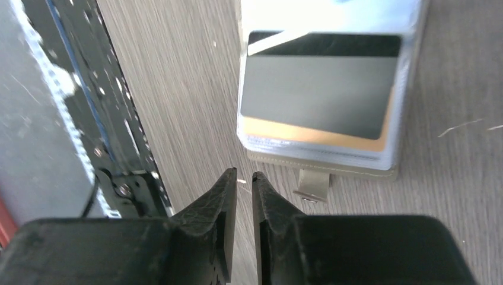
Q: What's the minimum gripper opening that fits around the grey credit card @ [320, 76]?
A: 53 millimeters
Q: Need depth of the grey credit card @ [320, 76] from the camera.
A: 146 millimeters
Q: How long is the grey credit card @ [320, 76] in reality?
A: 85 millimeters
